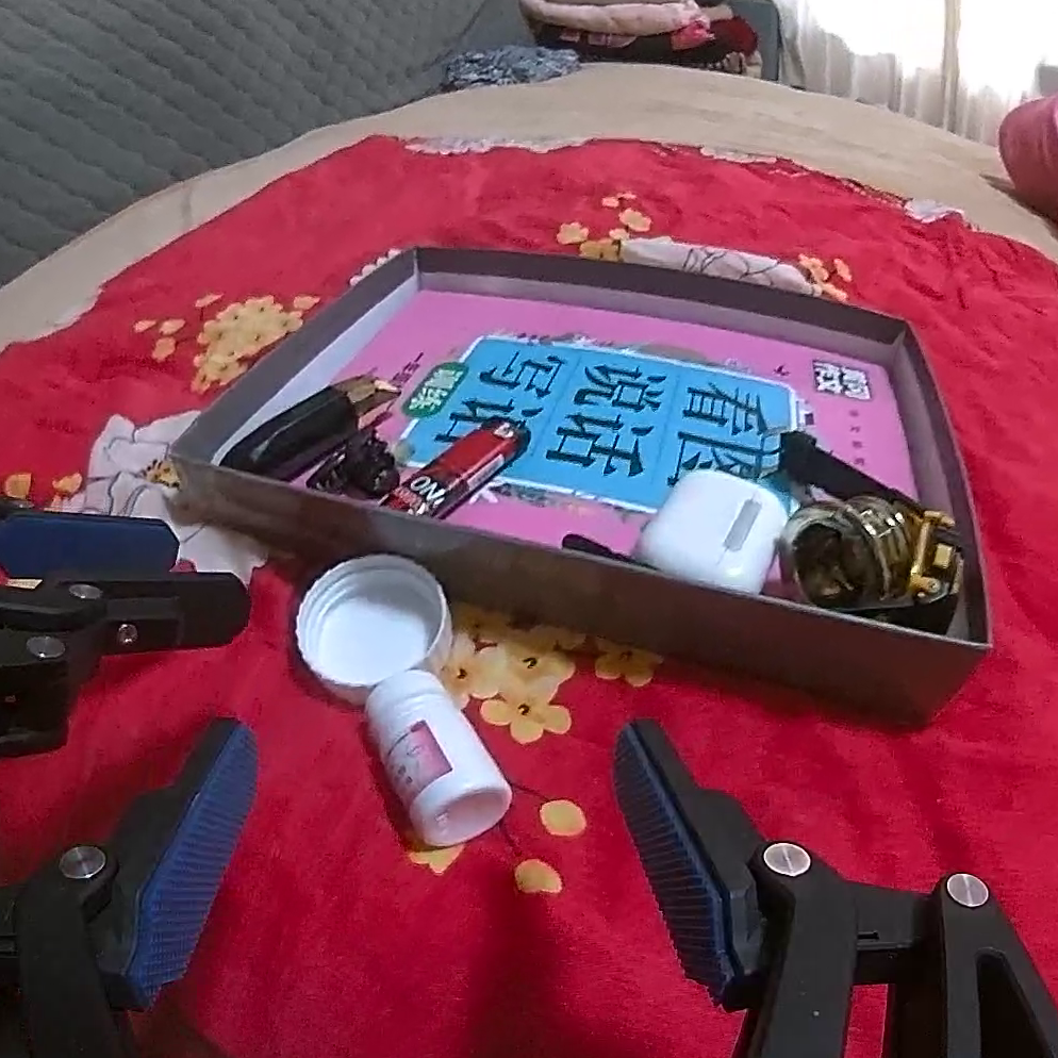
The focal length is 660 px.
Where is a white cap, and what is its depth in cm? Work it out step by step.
Location: (373, 622)
Opposite edges: (301, 655), (444, 594)
Size in pixels = √((444 − 301)² + (655 − 594)²) = 155 px
Real size ≈ 5.0 cm
Distance = focal length × real size ÷ size in pixels = 660 × 5.0 ÷ 155 = 21.3 cm
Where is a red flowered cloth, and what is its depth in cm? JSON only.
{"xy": [479, 1025], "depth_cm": 12.8}
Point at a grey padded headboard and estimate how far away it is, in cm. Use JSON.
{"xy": [77, 49], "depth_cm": 54.8}
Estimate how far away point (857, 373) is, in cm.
28.6
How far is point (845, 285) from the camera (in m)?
0.371
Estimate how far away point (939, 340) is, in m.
0.312
